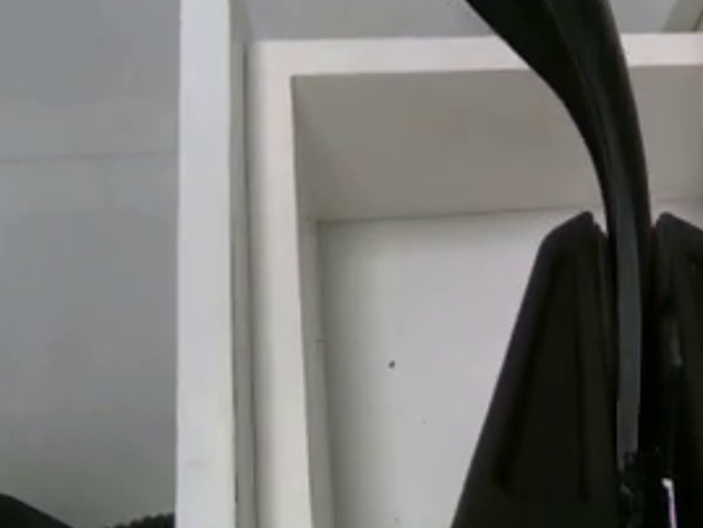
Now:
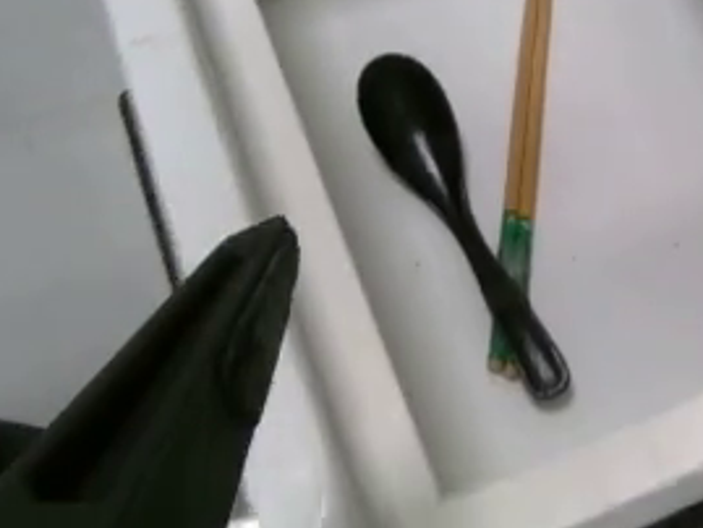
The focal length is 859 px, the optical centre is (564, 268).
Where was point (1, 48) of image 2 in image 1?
[103, 82]
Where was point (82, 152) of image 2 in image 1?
[148, 202]
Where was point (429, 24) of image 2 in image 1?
[468, 281]
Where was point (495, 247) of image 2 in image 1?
hidden
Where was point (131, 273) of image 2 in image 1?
[163, 330]
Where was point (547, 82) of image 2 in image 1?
hidden
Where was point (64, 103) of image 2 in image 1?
[144, 149]
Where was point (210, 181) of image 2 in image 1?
out of view
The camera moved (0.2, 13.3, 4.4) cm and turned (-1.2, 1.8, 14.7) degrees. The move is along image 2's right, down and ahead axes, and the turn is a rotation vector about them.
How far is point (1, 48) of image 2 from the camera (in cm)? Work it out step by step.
Same point in image 1: (103, 82)
Lens distortion: small
Corrected for the turn = (103, 82) rotated by (1.2, -1.8, -14.7) degrees = (31, 189)
Disparity in y = 189 - 48 = 141 px
Pixels from centre = 189 - 268 = -79 px
Depth = (focal length * move down - pixels from centre * move ahead) / disparity = (859 * 13.3 - (-79) * 4.4) / 141 = (11424.7 - (-347.6)) / 141 = 11772.3 / 141 = 83.5 cm
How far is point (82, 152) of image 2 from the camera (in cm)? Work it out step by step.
Same point in image 1: (148, 202)
Lens distortion: small
Corrected for the turn = (148, 202) rotated by (1.2, -1.8, -14.7) degrees = (109, 296)
Disparity in y = 296 - 152 = 144 px
Pixels from centre = 296 - 268 = 28 px
Depth = (focal length * move down - pixels from centre * move ahead) / disparity = (859 * 13.3 - 28 * 4.4) / 144 = (11424.7 - 123.2) / 144 = 11301.5 / 144 = 78.5 cm
